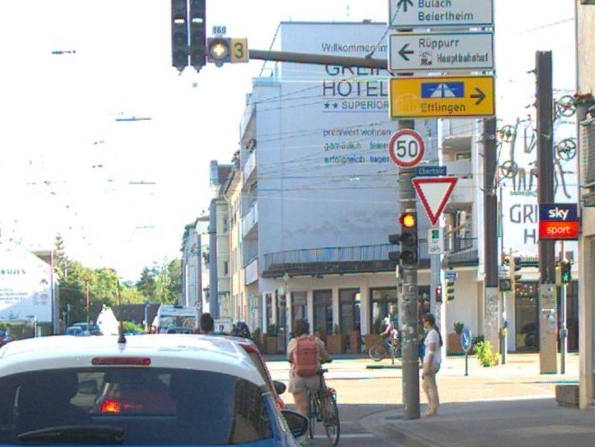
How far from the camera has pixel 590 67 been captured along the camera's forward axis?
75.5 feet

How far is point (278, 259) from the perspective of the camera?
74.2 meters

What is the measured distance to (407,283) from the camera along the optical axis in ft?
227

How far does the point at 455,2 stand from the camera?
23546mm

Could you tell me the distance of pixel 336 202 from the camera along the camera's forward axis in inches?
2933

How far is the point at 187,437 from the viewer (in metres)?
5.55
